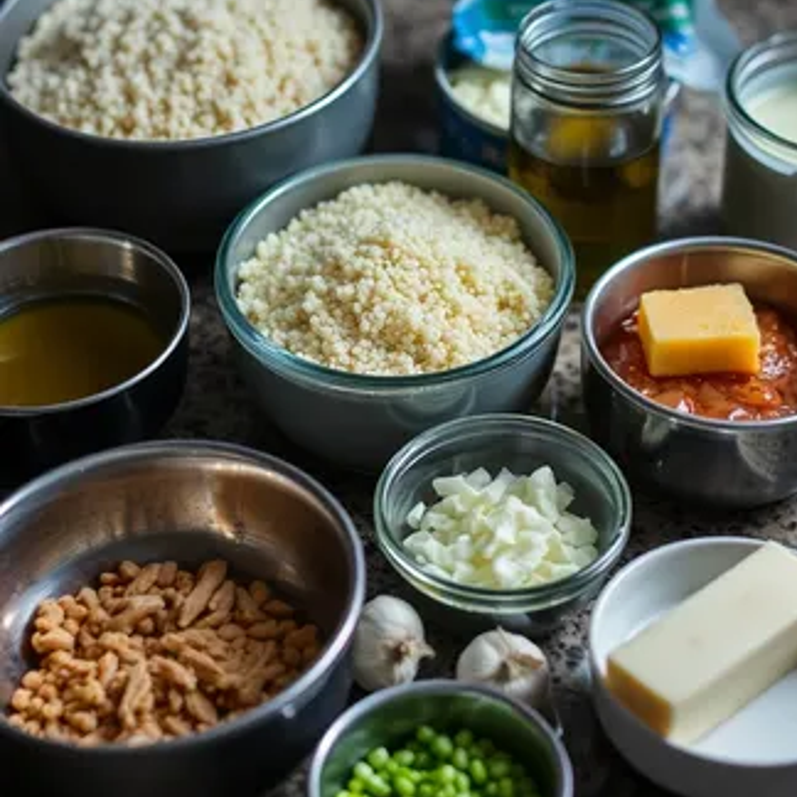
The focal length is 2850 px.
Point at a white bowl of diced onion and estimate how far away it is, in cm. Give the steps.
Location: (503, 520)
Opposite edges: (375, 515), (628, 527)
Size in the image = √((628 − 375)² + (527 − 515)²) = 253 px
True size ≈ 11.3 cm
Distance = focal length × true size ÷ size in the image = 2850 × 11.3 ÷ 253 = 127.3 cm
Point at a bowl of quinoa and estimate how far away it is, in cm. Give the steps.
Location: (392, 301)
Opposite edges: (227, 328), (574, 271)
Size in the image = √((574 − 227)² + (328 − 271)²) = 352 px
True size ≈ 16.4 cm
Distance = focal length × true size ÷ size in the image = 2850 × 16.4 ÷ 352 = 132.8 cm
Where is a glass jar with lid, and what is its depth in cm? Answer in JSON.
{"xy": [591, 124], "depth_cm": 139.4}
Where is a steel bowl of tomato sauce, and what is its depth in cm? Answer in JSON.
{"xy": [729, 407], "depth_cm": 129.9}
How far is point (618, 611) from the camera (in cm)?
123.8
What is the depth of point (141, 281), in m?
1.381
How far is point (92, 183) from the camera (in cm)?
141.4
